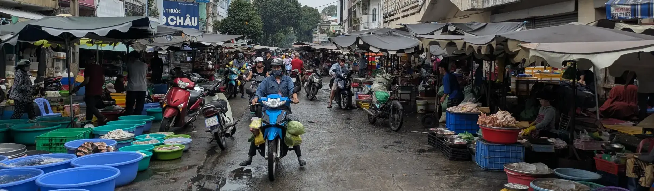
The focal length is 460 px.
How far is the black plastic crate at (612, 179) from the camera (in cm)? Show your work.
Edges: (597, 173), (626, 176)
Actual size ~ 33.1 cm
Size in pixels = sqrt((626 - 597)**2 + (176 - 173)**2) = 29 px
Depth = focal length * actual size / size in pixels = 460 * 33.1 / 29 = 525.0 cm
